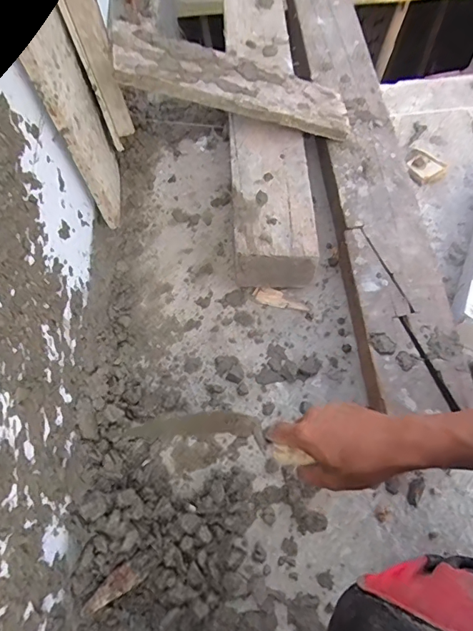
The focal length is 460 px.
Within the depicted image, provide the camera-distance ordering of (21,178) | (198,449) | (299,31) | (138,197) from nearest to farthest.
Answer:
(21,178) < (198,449) < (138,197) < (299,31)

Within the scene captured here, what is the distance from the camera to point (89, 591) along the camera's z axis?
54.9 centimetres

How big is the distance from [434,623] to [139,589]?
44.7cm

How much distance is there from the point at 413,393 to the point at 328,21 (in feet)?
2.623

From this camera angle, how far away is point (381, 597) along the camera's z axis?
22.9cm

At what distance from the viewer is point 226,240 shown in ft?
2.591

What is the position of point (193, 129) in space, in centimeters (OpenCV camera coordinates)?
(-8.5, -37.1, 91.1)

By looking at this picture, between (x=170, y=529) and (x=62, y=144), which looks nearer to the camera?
(x=170, y=529)

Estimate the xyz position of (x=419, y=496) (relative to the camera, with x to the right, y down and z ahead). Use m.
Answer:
(0.239, 0.237, 0.595)

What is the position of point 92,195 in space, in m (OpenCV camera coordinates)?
(-0.234, -0.194, 0.739)

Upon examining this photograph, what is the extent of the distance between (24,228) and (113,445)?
1.004 feet

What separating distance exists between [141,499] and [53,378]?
0.623ft

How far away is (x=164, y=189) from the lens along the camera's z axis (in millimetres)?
859

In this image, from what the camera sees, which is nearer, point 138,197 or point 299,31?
point 138,197

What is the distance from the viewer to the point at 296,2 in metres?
1.012

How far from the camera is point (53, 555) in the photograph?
501 millimetres

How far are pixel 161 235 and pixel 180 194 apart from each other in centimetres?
9.9

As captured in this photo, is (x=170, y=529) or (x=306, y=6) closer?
(x=170, y=529)

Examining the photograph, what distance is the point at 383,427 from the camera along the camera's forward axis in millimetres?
433

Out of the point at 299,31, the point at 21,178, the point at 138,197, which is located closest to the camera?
the point at 21,178

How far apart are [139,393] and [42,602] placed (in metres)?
0.271

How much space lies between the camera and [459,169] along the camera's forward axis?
2.805 feet

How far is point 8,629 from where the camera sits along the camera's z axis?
401 millimetres
